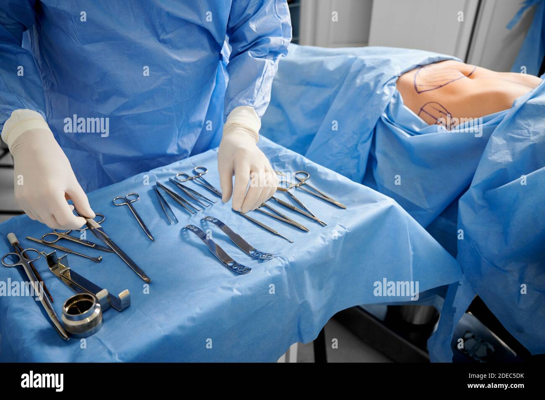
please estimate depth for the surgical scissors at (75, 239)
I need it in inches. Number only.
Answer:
31
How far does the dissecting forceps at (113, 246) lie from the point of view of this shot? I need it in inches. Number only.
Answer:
30
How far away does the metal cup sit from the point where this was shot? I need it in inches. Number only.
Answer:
24
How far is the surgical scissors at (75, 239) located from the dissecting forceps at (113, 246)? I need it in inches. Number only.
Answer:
3
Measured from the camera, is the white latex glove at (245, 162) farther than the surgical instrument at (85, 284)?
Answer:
yes
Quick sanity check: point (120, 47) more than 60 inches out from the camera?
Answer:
no
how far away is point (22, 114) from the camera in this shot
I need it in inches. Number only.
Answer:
30
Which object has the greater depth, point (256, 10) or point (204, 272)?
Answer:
point (256, 10)
